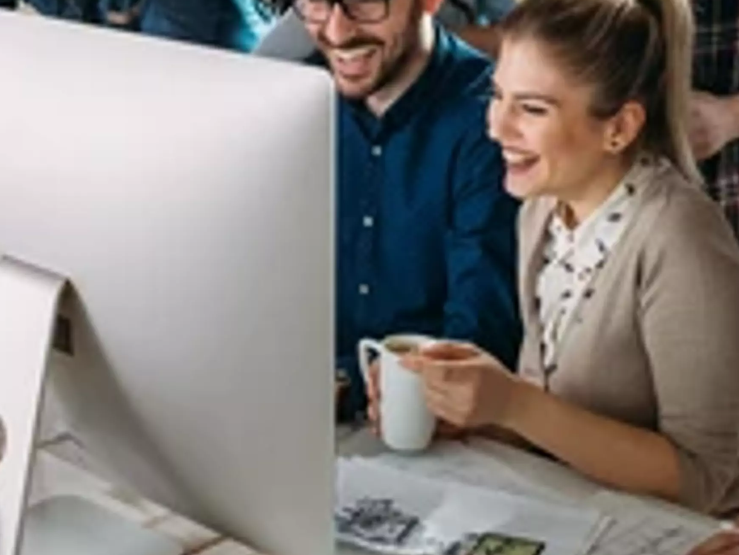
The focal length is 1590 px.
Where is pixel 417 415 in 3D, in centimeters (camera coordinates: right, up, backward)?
(4, -12, -141)

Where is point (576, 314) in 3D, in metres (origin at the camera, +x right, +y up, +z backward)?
(0.19, -0.03, -1.49)

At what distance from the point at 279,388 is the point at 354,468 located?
36 centimetres

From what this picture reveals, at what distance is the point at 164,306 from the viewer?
3.51 ft

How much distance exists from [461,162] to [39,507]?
1.95 ft

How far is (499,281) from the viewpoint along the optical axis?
1.62 meters

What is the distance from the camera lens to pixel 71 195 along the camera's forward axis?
110 cm

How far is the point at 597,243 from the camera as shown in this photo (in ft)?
4.84

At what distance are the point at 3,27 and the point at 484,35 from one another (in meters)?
1.00

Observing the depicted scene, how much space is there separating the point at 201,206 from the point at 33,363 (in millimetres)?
203

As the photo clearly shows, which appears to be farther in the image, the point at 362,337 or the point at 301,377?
the point at 362,337

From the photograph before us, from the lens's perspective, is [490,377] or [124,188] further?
[490,377]

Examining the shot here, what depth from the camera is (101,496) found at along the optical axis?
136cm

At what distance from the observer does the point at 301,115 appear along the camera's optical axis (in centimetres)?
96

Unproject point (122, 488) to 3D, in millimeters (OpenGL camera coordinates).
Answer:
(-202, -172, -1307)

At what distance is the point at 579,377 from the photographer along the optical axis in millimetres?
1476

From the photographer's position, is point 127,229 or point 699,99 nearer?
point 127,229

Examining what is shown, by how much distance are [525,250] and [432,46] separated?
10.3 inches

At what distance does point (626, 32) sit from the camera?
1.46 metres

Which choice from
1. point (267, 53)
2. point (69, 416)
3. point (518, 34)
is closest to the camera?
point (69, 416)

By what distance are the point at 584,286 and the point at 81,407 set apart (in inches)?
20.5

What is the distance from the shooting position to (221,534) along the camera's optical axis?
1.17 meters

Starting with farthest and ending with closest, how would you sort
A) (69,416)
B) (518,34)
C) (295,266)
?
(518,34), (69,416), (295,266)
